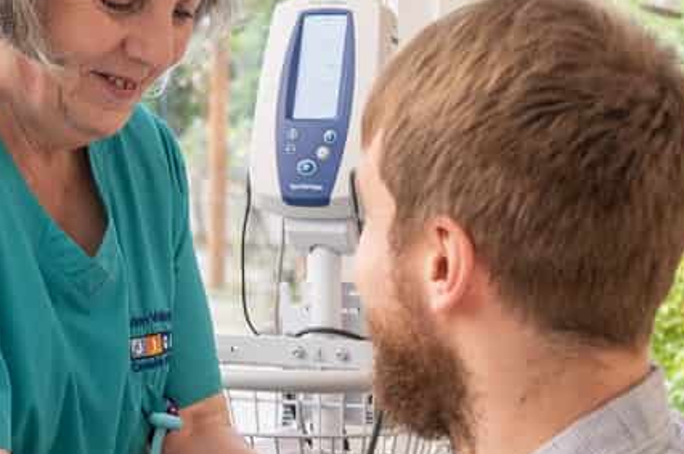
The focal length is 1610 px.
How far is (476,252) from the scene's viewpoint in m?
1.00

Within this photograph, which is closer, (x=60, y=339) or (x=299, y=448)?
(x=60, y=339)

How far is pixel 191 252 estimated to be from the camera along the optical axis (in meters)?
1.56

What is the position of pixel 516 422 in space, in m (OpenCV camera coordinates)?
(0.11, 0.12, 1.03)

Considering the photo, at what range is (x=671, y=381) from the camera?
2.74 m

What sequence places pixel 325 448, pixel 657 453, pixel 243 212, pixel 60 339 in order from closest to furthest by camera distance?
pixel 657 453, pixel 60 339, pixel 325 448, pixel 243 212

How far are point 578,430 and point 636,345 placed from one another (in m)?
0.08

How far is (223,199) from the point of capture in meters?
2.74

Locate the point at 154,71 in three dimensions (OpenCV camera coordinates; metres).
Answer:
(-0.16, -0.13, 1.38)

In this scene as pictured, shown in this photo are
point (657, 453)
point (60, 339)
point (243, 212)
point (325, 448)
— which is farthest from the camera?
point (243, 212)

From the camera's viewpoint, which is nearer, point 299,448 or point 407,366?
point 407,366

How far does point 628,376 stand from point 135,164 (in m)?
0.61

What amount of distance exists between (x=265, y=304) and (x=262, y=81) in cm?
78

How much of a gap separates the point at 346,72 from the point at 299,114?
76 millimetres

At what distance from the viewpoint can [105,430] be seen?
1.38 meters

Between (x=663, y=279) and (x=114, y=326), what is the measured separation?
0.53 metres

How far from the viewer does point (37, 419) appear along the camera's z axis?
1281 millimetres

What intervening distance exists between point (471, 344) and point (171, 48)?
477 millimetres

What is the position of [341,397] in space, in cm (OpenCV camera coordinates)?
(0, 19, 182)

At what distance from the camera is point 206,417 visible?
60.7 inches

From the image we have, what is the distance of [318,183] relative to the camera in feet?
6.20

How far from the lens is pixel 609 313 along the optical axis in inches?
39.7

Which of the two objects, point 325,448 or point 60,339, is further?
point 325,448
